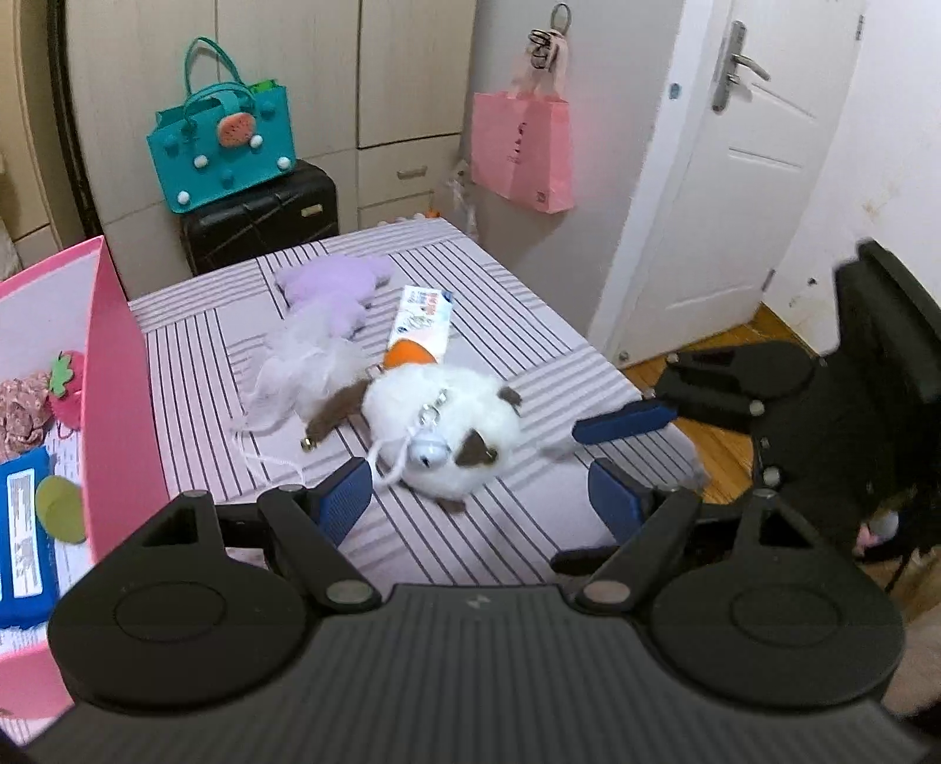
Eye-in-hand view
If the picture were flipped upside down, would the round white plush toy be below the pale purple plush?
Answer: No.
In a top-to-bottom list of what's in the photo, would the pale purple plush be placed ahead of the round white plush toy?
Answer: Yes.
